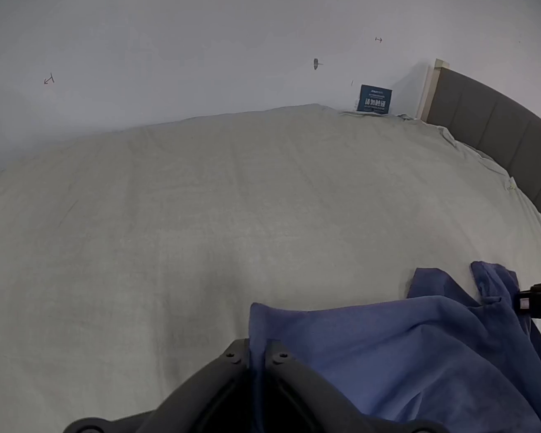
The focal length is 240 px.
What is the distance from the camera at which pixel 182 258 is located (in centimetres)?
27.5

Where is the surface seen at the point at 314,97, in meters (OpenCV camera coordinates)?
(0.176, -0.477, 0.855)

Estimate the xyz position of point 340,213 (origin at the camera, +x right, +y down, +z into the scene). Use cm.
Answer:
(11.0, -0.5, 36.1)

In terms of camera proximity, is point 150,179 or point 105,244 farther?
point 150,179

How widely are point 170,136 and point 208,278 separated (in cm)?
47.9

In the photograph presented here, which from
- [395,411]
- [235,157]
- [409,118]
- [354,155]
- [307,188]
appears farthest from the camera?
[409,118]

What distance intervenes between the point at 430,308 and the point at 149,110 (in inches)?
36.18

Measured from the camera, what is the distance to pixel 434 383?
0.491 feet

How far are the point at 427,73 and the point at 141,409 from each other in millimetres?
1428

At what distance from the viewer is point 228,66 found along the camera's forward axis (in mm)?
704

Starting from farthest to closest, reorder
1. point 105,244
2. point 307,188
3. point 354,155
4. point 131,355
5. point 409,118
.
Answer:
point 409,118, point 354,155, point 307,188, point 105,244, point 131,355

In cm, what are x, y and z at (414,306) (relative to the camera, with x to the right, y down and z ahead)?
(14.5, 8.5, 19.3)

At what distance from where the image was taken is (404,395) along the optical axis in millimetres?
146

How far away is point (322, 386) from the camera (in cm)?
6.5

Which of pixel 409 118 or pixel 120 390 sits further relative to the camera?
pixel 409 118

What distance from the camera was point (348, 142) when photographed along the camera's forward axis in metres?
0.586

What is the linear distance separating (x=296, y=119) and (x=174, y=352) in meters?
0.698

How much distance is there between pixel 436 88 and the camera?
81.0 centimetres

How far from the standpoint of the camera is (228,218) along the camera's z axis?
0.335m

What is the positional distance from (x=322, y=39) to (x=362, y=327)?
0.928 meters

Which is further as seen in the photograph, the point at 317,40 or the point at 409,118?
the point at 409,118

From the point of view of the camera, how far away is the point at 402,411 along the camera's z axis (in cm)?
13.8

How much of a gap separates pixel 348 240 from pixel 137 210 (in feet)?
1.075
